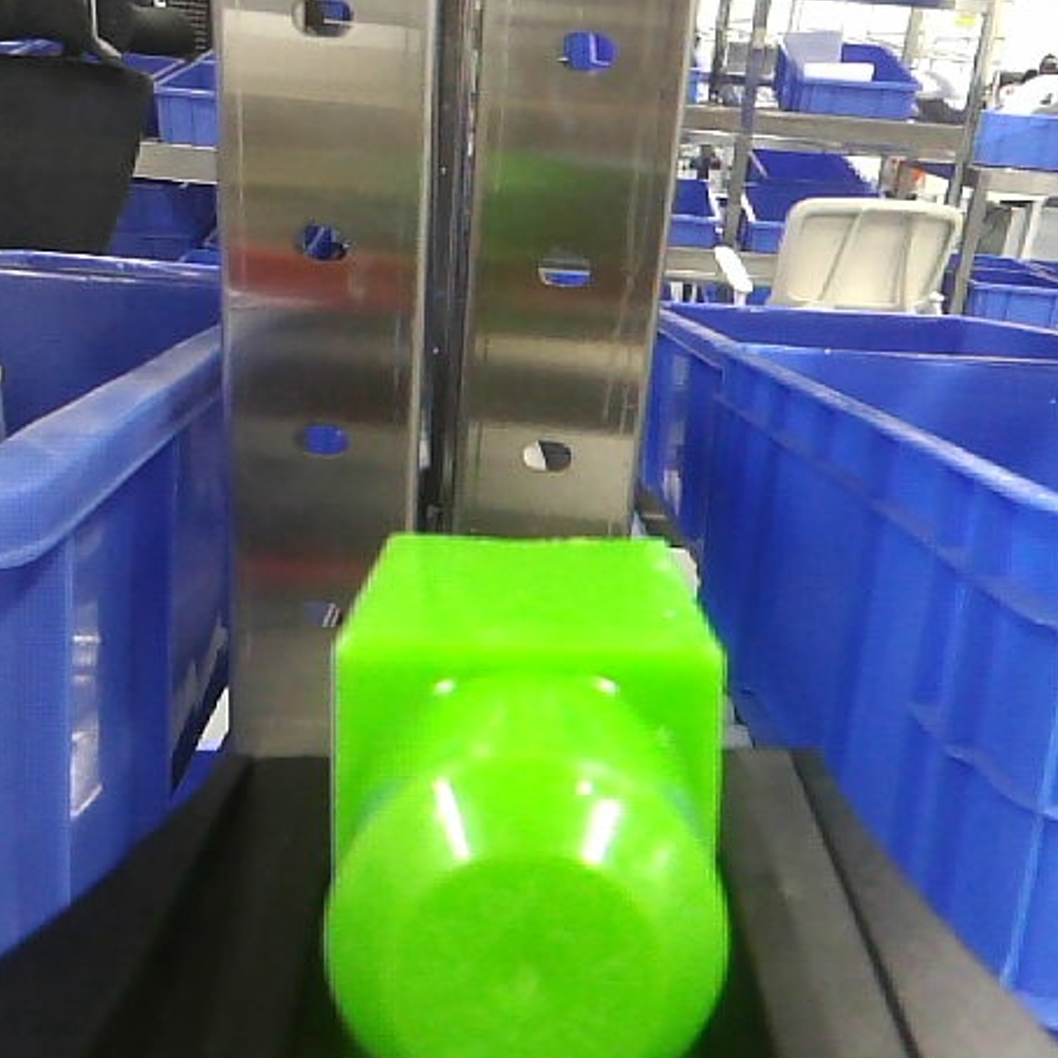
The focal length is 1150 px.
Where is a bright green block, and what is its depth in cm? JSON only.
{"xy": [530, 926], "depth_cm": 7.7}
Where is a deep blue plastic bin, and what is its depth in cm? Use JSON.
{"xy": [989, 574], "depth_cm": 30.4}
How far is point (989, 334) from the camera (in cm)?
83.1
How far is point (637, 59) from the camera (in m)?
0.26
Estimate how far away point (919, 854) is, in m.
0.34
